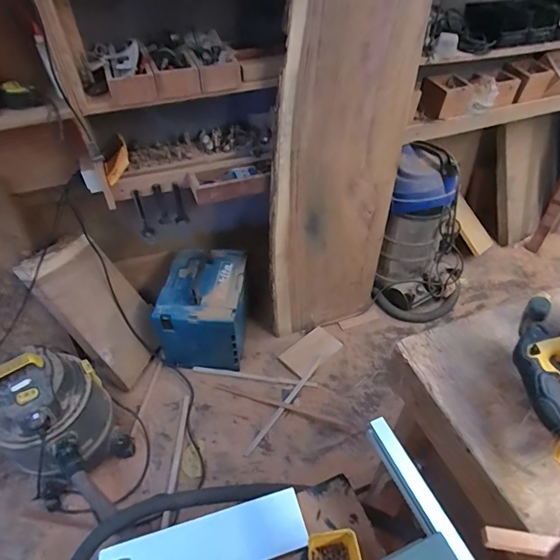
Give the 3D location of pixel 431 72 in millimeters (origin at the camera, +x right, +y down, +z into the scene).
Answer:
(639, -878, 1728)

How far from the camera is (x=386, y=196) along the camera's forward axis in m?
1.608

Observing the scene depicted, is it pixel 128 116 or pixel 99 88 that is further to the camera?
pixel 128 116

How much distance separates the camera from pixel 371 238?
1713 millimetres

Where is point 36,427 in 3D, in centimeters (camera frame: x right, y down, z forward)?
(-65.0, 39.5, 109.4)

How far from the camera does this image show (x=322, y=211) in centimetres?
152.7

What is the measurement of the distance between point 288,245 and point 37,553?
50.49 inches

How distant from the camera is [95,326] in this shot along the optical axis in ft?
4.994

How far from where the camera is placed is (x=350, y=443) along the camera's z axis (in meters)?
1.480

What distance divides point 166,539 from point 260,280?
1458mm

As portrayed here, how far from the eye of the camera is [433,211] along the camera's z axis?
1.723m

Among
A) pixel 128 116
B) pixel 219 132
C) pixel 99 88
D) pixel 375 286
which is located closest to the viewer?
pixel 99 88

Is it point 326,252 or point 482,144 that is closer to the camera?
point 326,252

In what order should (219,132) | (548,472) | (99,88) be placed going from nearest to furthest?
(548,472)
(99,88)
(219,132)

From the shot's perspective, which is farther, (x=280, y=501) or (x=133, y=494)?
(x=133, y=494)

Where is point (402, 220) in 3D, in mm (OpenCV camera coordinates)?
(531, -259, 1768)

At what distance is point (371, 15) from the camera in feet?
3.871

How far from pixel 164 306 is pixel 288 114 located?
814mm

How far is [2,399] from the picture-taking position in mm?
1128

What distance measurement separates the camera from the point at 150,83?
112.1 cm

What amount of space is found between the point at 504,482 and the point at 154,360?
4.735 feet

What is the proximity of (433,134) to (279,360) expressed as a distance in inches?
47.80

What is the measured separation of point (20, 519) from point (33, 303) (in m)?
0.707
